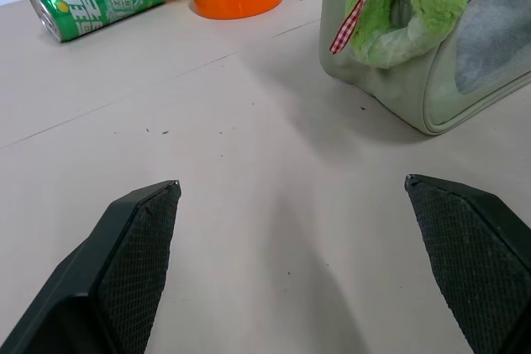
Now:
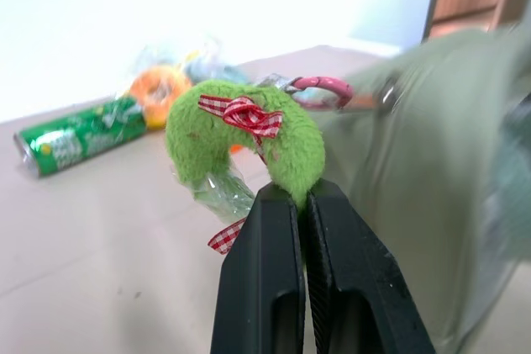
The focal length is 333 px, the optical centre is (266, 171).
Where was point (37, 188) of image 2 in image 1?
[62, 52]
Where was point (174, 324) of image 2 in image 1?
[202, 154]
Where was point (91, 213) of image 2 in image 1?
[114, 69]
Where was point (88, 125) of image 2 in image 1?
out of view
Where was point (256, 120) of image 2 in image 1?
moved
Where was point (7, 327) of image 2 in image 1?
[42, 157]
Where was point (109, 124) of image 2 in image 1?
out of view
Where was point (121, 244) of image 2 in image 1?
[146, 92]
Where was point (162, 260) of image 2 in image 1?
[189, 104]
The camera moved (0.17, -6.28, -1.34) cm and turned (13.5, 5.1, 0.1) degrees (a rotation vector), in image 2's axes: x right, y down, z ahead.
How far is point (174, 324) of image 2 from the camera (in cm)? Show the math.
Same point in image 1: (202, 154)
Lens distortion: small
Corrected for the turn = (202, 154) rotated by (-13.5, -5.1, -0.1) degrees = (169, 234)
Disparity in y = 234 - 324 = -90 px
Pixels from centre = 234 - 171 = 63 px
Depth = (focal length × move down - pixels from centre × move ahead) / disparity = (333 × (-6.28) - 63 × (-1.34)) / (-90) = (-2091.24 - (-84.42)) / (-90) = -2006.82 / (-90) = 22.3 cm
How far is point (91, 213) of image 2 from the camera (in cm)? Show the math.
Same point in image 1: (114, 69)
Lens distortion: small
Corrected for the turn = (114, 69) rotated by (-13.5, -5.1, -0.1) degrees = (84, 148)
Disparity in y = 148 - 213 = -65 px
Pixels from centre = 148 - 171 = -23 px
Depth = (focal length × move down - pixels from centre × move ahead) / disparity = (333 × (-6.28) - (-23) × (-1.34)) / (-65) = (-2091.24 - 30.82) / (-65) = -2122.06 / (-65) = 32.6 cm
